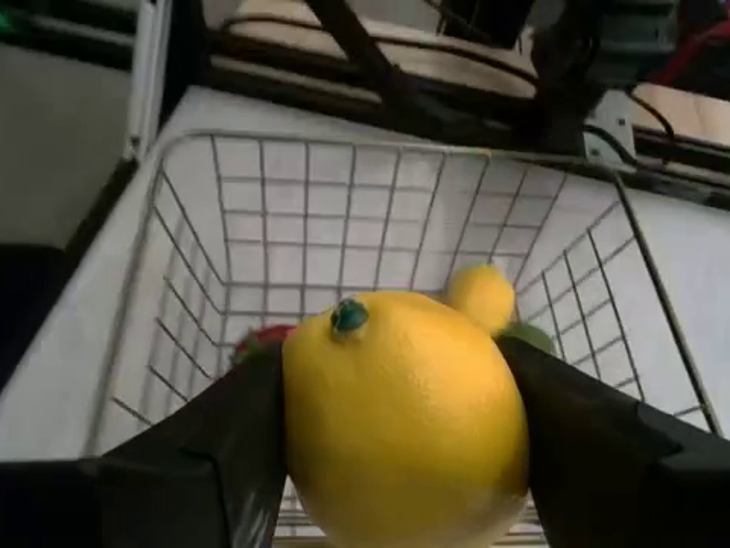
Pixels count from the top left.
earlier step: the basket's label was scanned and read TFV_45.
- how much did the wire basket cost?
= can't tell from the photo
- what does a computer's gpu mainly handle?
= graphics and parallel calculations
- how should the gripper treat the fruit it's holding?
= keep a gentle, steady grip on both sides so it doesn't get squashed or slip out.
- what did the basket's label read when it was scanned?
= TFV_45
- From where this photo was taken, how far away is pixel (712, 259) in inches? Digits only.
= 19.4
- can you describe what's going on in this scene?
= a gripper with dark fingers is holding a large round yellow-orange fruit with a green stem spot, above a wire basket. inside the basket there's a smaller yellow item, something green and something red. the basket sits on a white surface, with dark bars and cables behind it.
